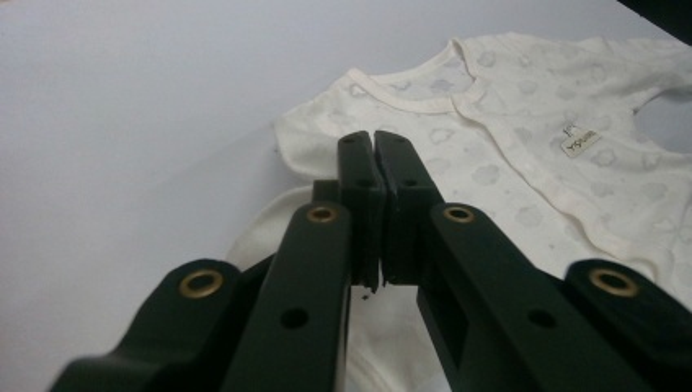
1. Identify the one closer to the camera: the spot at (219, 62) or the spot at (62, 120). Answer in a sentence.
Out of the spot at (219, 62) and the spot at (62, 120), closest to the camera is the spot at (62, 120).
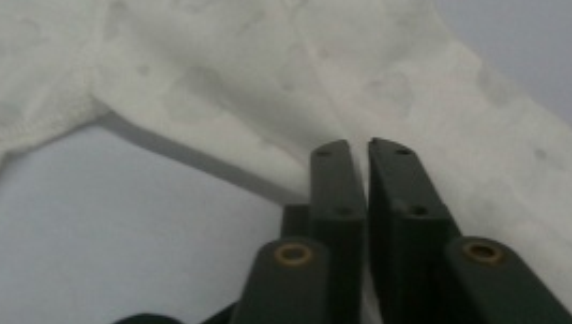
2. Identify the one closer to the camera: the spot at (151, 22) or the spot at (380, 198). Answer in a sentence.
Out of the spot at (151, 22) and the spot at (380, 198), closest to the camera is the spot at (380, 198).
